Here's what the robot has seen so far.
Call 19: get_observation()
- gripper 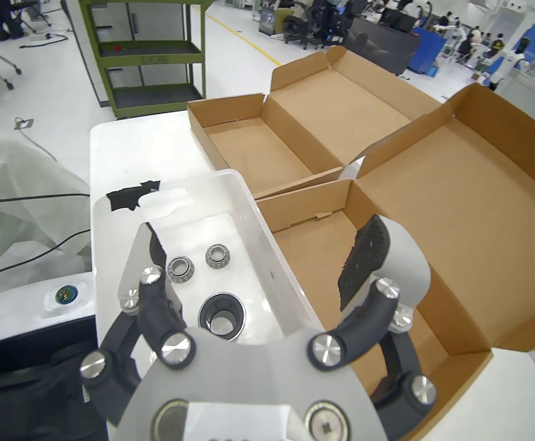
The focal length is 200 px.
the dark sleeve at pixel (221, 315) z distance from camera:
27.6 cm.
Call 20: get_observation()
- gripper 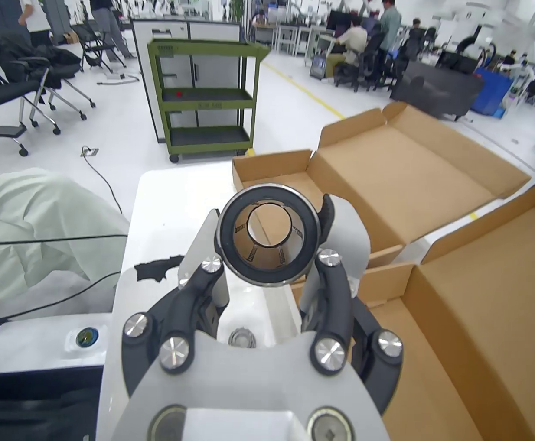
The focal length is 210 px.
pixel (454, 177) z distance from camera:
38.5 cm.
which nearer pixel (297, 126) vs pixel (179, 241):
Pixel (179, 241).
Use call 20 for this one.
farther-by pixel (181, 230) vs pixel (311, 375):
35.4 cm.
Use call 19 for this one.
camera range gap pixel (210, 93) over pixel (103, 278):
158.4 cm.
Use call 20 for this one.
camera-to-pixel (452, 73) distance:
218.0 cm.
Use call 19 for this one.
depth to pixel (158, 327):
6.8 cm.
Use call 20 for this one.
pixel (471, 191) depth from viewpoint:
36.2 cm.
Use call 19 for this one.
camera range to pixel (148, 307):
7.3 cm.
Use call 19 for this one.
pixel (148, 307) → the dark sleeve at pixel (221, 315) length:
23.0 cm.
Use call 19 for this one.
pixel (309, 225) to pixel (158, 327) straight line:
33.2 cm.
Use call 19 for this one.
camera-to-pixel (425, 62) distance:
303.6 cm.
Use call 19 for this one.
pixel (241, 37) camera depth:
291.2 cm.
